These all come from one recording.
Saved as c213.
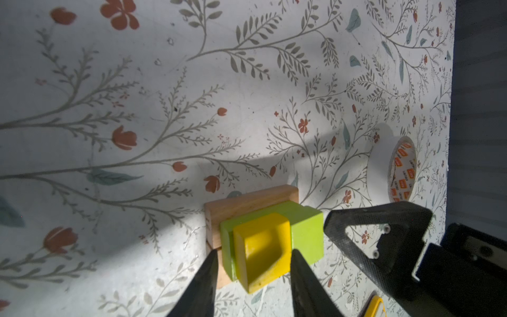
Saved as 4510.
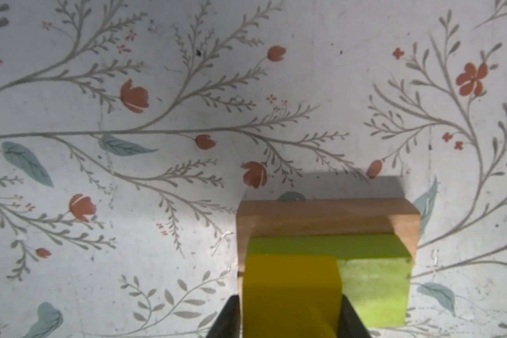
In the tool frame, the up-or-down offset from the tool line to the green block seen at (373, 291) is 3 mm up.
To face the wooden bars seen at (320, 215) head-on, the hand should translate 15 mm right and 20 mm up.
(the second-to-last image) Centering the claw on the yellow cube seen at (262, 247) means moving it 5 mm right and 6 mm up.
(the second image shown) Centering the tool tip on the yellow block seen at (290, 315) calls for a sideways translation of 2 mm right.
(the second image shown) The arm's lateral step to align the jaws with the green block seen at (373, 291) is 33 mm right.
